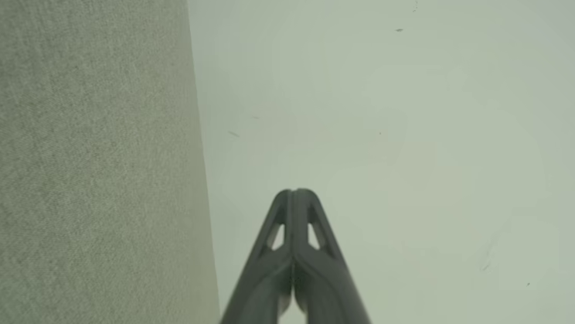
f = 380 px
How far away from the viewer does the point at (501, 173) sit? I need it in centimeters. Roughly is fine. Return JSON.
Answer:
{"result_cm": 60}
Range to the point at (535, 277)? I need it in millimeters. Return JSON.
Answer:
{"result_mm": 662}
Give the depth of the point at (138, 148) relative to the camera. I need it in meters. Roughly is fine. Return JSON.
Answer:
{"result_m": 0.21}
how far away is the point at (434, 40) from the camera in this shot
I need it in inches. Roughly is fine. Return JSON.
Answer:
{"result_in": 20}
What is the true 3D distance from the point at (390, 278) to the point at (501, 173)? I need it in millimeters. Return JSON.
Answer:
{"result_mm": 289}
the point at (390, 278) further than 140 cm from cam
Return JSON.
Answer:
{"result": false}
